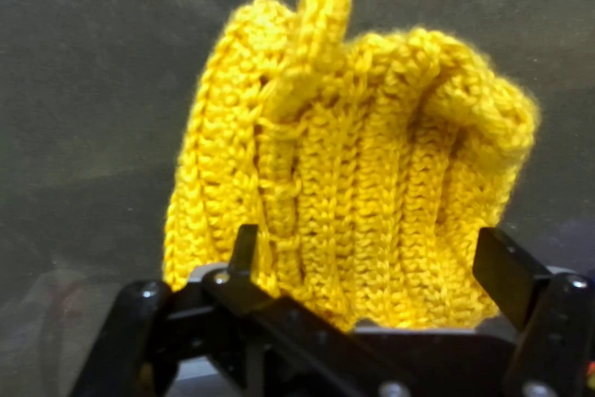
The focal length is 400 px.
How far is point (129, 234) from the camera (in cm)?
22.4
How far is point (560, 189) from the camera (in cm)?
23.3
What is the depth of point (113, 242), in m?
0.226
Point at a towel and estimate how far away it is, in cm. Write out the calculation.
Position in the image: (349, 165)
Edges: (187, 130), (507, 201)
Size in the image = √((507 − 187)² + (201 − 130)²) = 328 px
Real size ≈ 13.6 cm
Depth = focal length × real size / size in the image = 400 × 13.6 / 328 = 16.6 cm
